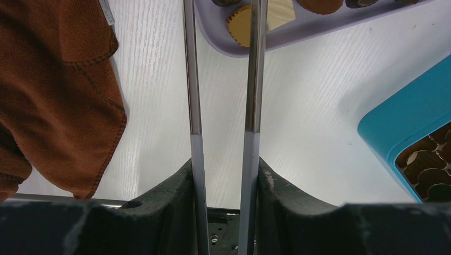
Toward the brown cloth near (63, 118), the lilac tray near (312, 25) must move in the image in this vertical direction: down.
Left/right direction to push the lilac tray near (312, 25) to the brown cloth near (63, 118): left.
